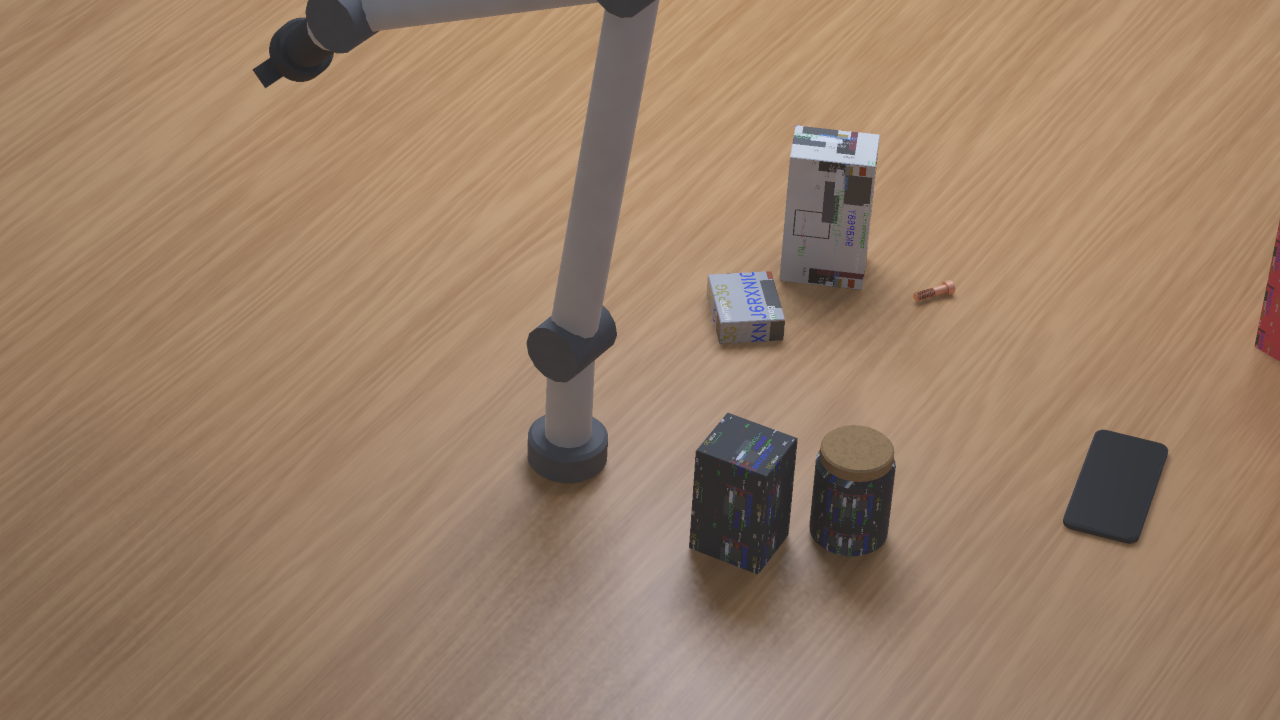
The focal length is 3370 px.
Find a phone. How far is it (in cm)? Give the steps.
Location: (1115, 486)
Edge pixels: (1080, 474), (1152, 498)
Size in the image = √((1152 − 1080)² + (498 − 474)²) = 76 px
True size ≈ 7.6 cm
Depth = focal length × true size / size in the image = 3370 × 7.6 / 76 = 337.0 cm
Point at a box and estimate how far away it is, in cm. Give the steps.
Location: (745, 307)
Edge pixels: (710, 309), (780, 305)
Size in the image = √((780 − 710)² + (309 − 305)²) = 70 px
True size ≈ 7.5 cm
Depth = focal length × true size / size in the image = 3370 × 7.5 / 70 = 361.1 cm
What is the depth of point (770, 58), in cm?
397.9
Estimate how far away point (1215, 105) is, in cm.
394.2
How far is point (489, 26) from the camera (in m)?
4.007
